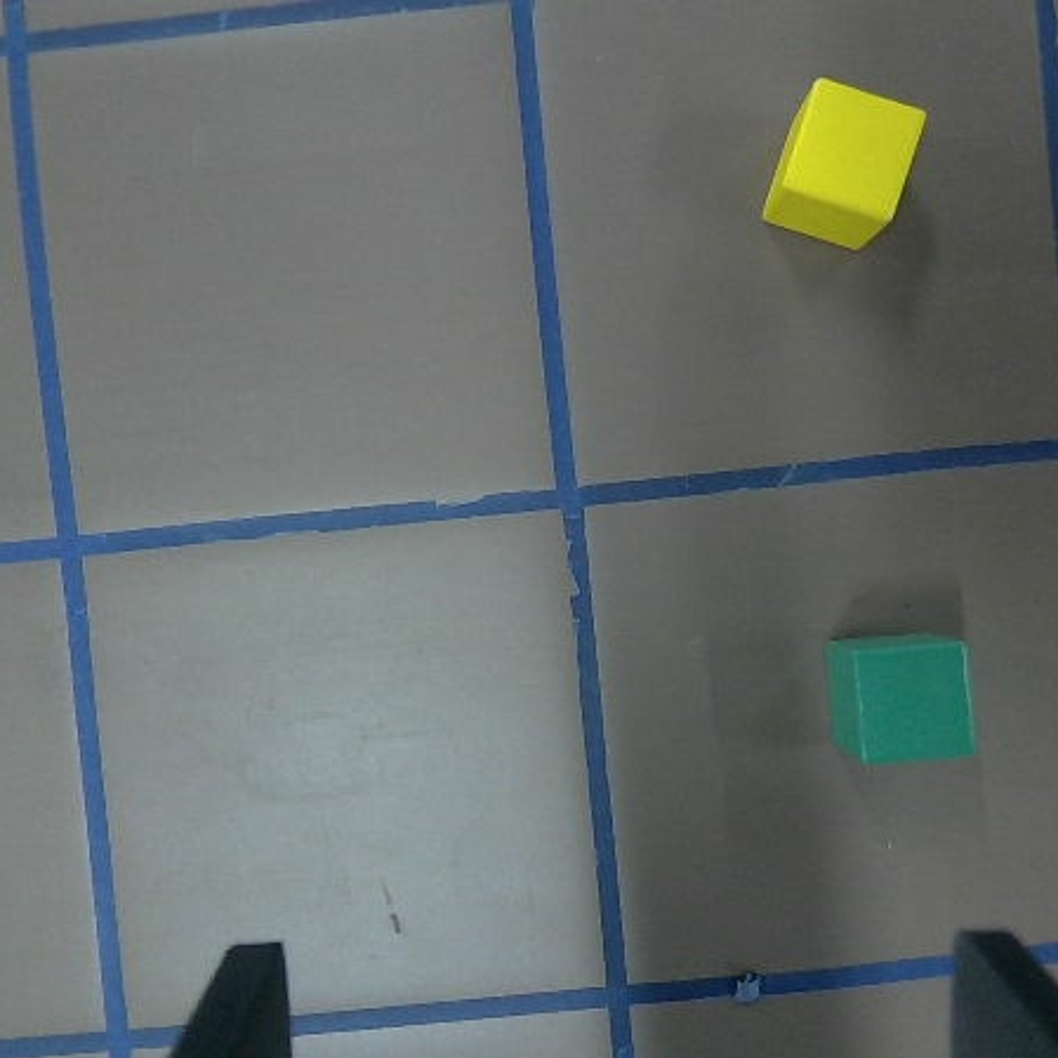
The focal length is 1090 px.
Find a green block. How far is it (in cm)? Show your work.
Position in the image: (901, 689)
Edge pixels: (829, 703), (970, 693)
Size in pixels = √((970 − 829)² + (703 − 693)²) = 141 px
Actual size ≈ 6.1 cm
Depth = focal length × actual size ÷ size in pixels = 1090 × 6.1 ÷ 141 = 47.2 cm
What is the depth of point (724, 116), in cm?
51.0
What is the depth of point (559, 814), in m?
0.519
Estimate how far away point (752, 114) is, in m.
0.510
